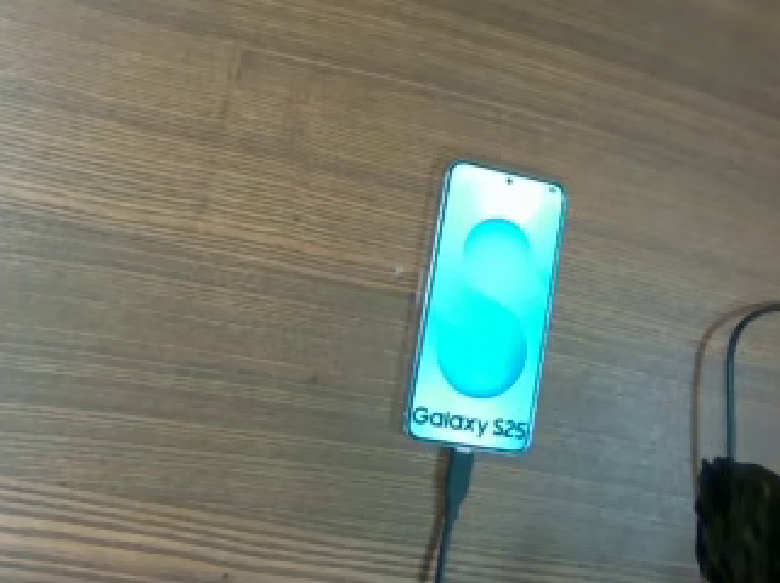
The estimated length of the phone is 5.7 inches.
The real width of the phone is roughly 2.8 inches.
The camera depth at the phone is 16.3 inches.
